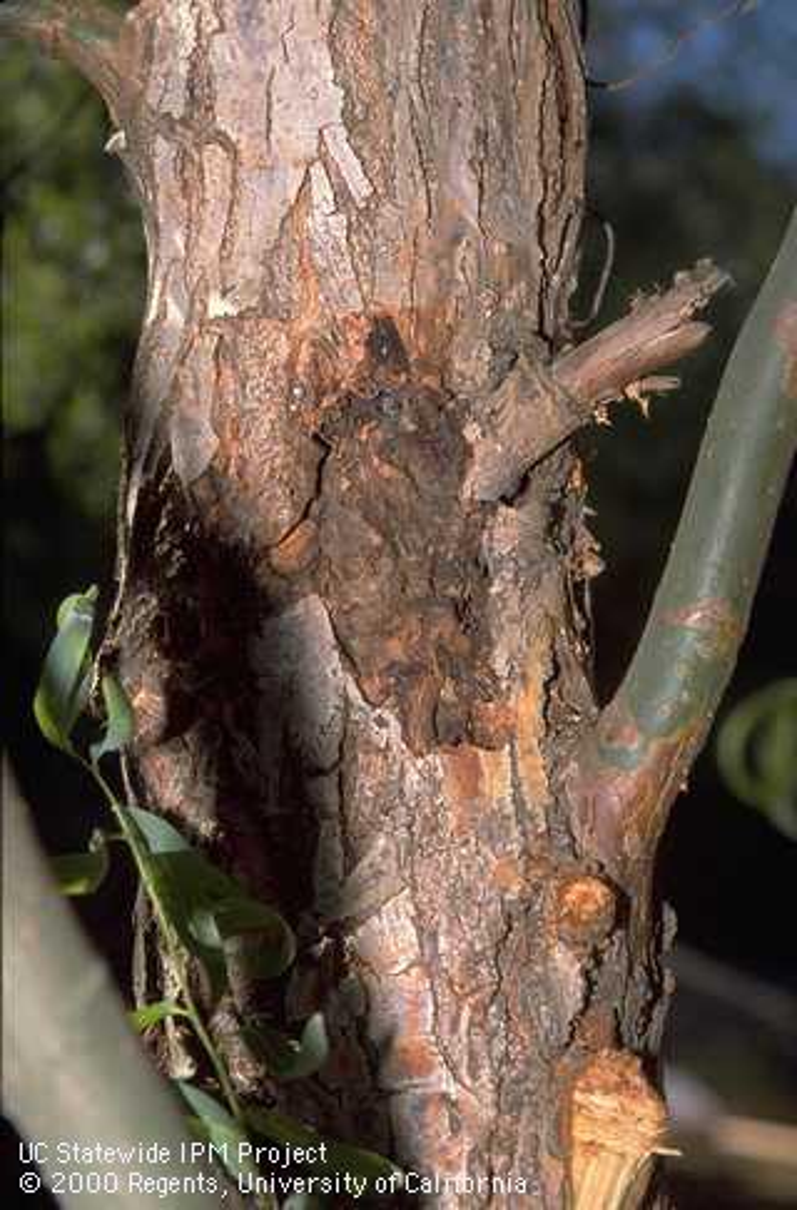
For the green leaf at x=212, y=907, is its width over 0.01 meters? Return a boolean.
True

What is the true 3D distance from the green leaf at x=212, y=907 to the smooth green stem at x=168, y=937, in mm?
Looks like 21 millimeters.

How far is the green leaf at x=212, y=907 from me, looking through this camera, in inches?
Roughly 34.2 inches from the viewpoint.

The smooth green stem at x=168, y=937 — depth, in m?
Maybe 0.877 meters.

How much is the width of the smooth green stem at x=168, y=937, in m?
Probably around 0.003 meters.

